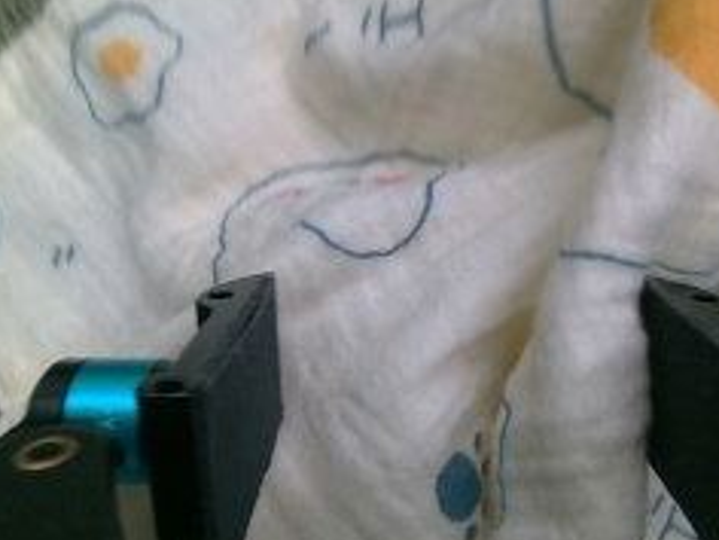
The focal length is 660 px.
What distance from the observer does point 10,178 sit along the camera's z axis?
0.15 meters

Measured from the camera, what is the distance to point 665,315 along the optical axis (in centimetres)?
8.6

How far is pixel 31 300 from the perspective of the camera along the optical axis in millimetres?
148

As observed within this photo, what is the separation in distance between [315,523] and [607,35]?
0.290 ft

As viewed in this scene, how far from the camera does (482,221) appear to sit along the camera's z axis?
0.10 m

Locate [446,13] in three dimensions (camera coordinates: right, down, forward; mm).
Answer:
(17, -51, 132)

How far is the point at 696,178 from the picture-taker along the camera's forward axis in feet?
0.29

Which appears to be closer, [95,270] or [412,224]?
[412,224]

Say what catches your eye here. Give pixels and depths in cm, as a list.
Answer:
- cloth (400, 306): 10.0 cm

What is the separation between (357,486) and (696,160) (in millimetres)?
67

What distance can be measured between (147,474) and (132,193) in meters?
0.08

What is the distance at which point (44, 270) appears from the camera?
0.15 metres

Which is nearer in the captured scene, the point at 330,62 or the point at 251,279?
the point at 251,279

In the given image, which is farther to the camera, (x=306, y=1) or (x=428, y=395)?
(x=306, y=1)

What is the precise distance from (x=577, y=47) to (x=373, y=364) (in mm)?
61

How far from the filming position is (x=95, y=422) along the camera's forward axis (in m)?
0.08

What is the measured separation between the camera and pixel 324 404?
101mm

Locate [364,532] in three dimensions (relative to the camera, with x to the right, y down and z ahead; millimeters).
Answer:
(1, 39, 97)
